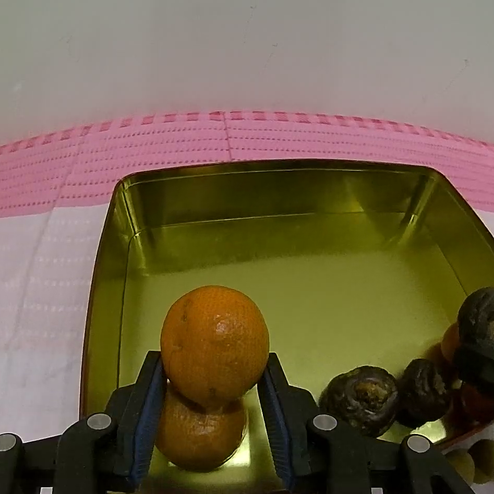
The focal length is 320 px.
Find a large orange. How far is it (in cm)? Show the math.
Position in the image: (215, 337)
Edge pixels: (187, 293), (241, 396)
Apparent span = sqrt((241 - 187)^2 + (396 - 293)^2) = 116 px
Real span ≈ 3.8 cm
Distance from the camera = focal length * real span / apparent span = 320 * 3.8 / 116 = 10.5 cm
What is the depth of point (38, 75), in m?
0.28
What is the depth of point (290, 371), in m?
0.16
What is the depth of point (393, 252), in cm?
20.4
